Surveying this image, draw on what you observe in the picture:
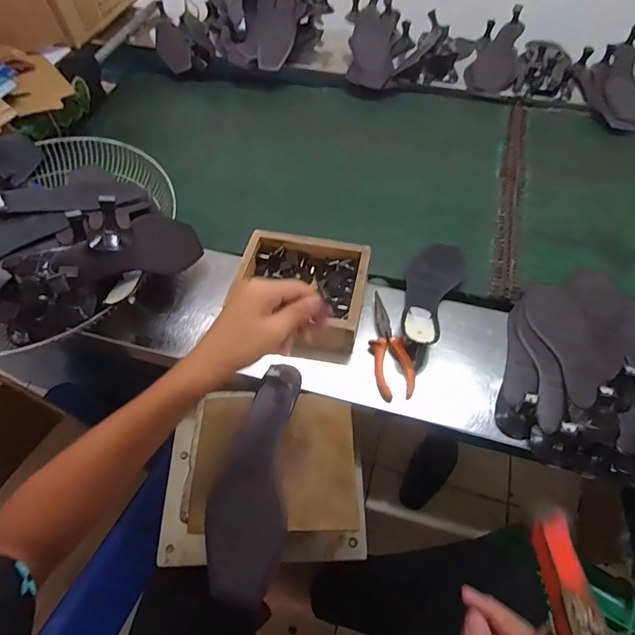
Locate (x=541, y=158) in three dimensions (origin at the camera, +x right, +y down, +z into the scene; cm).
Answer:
(45.8, -32.6, 86.4)

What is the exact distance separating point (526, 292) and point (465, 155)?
0.298 m

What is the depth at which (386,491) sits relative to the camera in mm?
1250

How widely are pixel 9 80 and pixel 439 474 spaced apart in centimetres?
139.5

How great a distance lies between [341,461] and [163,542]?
0.292 m

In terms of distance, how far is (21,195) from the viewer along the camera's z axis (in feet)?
2.072

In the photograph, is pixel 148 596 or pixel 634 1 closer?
pixel 148 596

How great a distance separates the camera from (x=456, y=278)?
672 mm

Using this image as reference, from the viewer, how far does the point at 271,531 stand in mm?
447

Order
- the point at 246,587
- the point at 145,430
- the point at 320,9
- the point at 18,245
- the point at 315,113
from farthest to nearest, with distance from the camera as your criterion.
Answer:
the point at 320,9 → the point at 315,113 → the point at 18,245 → the point at 246,587 → the point at 145,430

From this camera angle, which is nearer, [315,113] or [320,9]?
[315,113]

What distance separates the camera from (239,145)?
96.9 cm

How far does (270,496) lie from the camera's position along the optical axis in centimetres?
46.2

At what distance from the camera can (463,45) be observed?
1.036 meters

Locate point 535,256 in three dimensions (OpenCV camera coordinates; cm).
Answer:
(36.6, -10.2, 70.8)

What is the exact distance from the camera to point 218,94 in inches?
40.85

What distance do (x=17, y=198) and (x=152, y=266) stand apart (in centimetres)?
24.0

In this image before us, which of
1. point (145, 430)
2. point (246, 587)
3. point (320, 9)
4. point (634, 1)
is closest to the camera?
point (145, 430)

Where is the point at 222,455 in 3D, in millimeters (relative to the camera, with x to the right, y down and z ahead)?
(-109, 159, 486)

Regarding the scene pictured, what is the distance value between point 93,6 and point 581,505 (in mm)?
1818

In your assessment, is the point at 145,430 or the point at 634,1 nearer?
the point at 145,430

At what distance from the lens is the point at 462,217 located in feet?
2.422

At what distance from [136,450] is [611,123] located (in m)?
1.070
